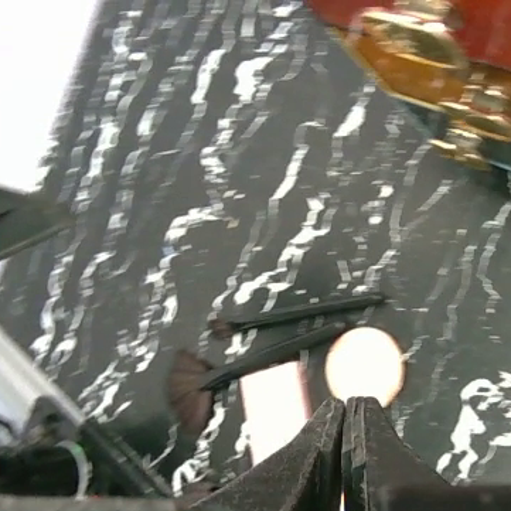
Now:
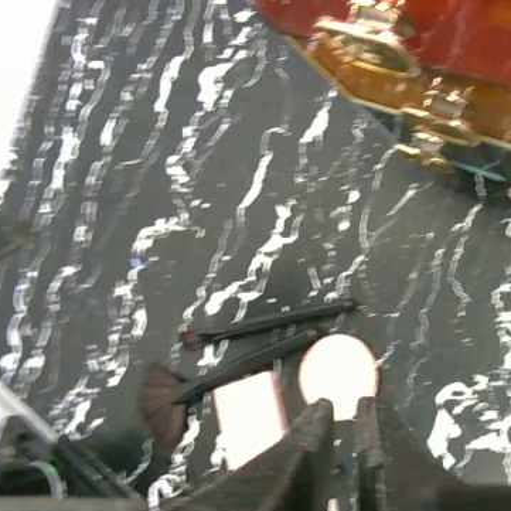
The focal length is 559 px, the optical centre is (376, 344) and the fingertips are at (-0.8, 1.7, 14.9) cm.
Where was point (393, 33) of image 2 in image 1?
[441, 24]
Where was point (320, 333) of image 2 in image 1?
[348, 325]
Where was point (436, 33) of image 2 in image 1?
[482, 26]
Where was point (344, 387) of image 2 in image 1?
[370, 379]
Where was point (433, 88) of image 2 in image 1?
[474, 83]
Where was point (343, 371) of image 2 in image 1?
[369, 364]
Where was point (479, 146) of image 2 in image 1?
out of view
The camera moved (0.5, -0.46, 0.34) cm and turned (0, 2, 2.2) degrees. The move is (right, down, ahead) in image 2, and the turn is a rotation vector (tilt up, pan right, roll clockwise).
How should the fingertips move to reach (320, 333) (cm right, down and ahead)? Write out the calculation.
Match in image 1: (348, 325)
Lens distortion: small
Without the rotation = (348, 325) rotated by (0, -2, -2.2) degrees = (328, 326)
Parallax in x = 328 - 320 = 8 px, too small to triangulate
Estimated depth ≈ 41.1 cm
Right of the camera = (x - centre x) × depth / focal length = (320 - 376) × 41.1 / 559 = -4.1 cm
Down from the camera = (y - centre y) × depth / focal length = (333 - 344) × 41.1 / 559 = -0.8 cm
Offset = (right, down, depth) - fingertips = (-4.1, -0.8, 41.1) - (-0.8, 1.7, 14.9) = (-3.3, -2.5, 26.2) cm
Between the fingers? no
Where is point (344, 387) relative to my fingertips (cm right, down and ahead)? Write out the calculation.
Match in image 1: (370, 379)
Lens distortion: small
Without the rotation = (370, 379) rotated by (0, -2, -2.2) degrees = (352, 380)
Parallax in x = 352 - 344 = 8 px, too small to triangulate
Estimated depth ≈ 38.9 cm
Right of the camera = (x - centre x) × depth / focal length = (344 - 376) × 38.9 / 559 = -2.2 cm
Down from the camera = (y - centre y) × depth / focal length = (387 - 344) × 38.9 / 559 = 3.0 cm
Offset = (right, down, depth) - fingertips = (-2.2, 3.0, 38.9) - (-0.8, 1.7, 14.9) = (-1.4, 1.3, 24.0) cm
Between the fingers? no
